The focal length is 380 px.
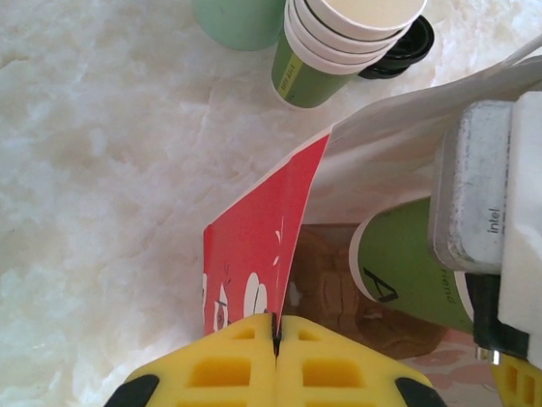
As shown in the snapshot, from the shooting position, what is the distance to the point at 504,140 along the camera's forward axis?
8.3cm

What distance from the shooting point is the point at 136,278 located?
0.325 m

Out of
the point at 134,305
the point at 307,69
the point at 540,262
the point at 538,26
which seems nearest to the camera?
the point at 540,262

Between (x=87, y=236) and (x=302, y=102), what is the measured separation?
0.748ft

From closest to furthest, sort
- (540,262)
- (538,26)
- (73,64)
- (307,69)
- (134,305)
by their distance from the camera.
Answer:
(540,262), (307,69), (134,305), (73,64), (538,26)

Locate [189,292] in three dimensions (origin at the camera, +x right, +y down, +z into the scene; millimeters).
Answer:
(-70, 77, 332)

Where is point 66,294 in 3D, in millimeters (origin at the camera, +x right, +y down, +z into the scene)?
(-167, 74, 311)

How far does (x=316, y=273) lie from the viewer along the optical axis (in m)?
0.308

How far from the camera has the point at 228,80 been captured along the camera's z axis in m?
0.376

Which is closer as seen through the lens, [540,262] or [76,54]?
[540,262]

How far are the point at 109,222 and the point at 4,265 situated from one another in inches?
3.36

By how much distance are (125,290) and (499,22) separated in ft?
1.743

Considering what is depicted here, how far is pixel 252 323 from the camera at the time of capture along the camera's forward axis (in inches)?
3.38

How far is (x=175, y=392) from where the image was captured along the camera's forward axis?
2.38 inches

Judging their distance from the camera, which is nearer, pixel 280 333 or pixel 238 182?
pixel 280 333

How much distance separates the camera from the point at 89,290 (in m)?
0.315

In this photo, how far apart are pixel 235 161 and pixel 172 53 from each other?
0.405 feet

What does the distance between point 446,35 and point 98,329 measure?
484 millimetres

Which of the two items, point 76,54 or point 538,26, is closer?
point 76,54

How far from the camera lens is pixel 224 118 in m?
0.368

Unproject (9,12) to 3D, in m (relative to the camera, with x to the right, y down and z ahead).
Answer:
(-0.239, -0.174, 0.342)

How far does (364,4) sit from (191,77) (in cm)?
18.0

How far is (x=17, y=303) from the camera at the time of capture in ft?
0.992
